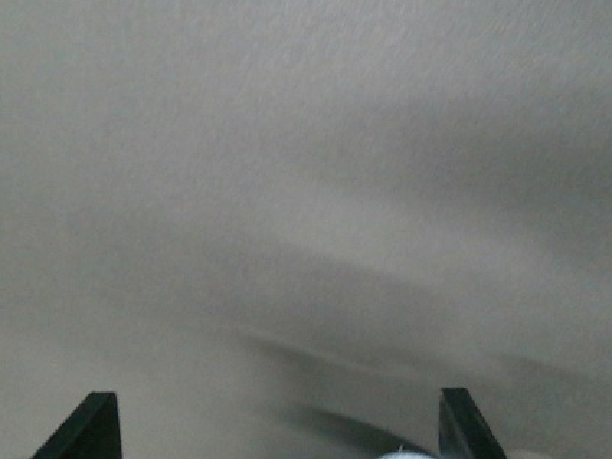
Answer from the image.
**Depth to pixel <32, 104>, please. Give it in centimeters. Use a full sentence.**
Relative to the camera, pixel <32, 104> sits at a depth of 20.0 cm.

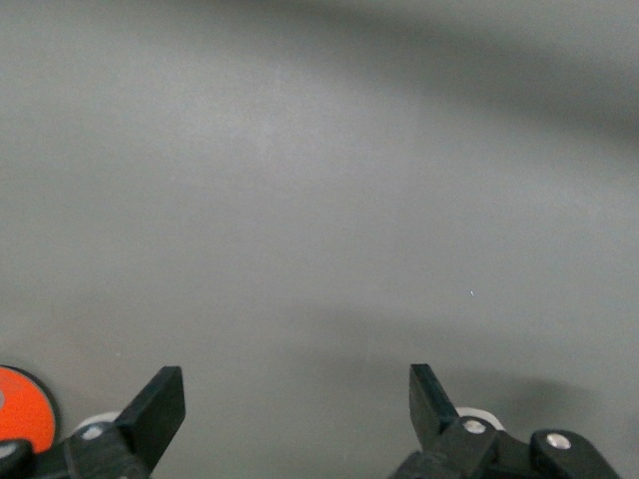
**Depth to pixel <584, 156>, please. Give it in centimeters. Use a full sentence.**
Relative to the camera, pixel <584, 156> sits at a depth of 56.6 cm.

